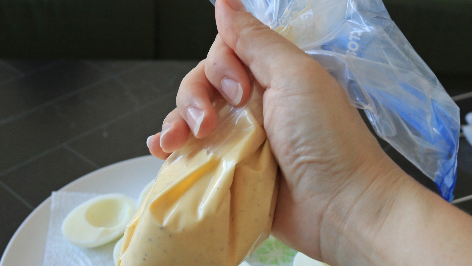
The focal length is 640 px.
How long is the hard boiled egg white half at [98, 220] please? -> 2.1 in.
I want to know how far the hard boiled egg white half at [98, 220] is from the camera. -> 17.4 in.
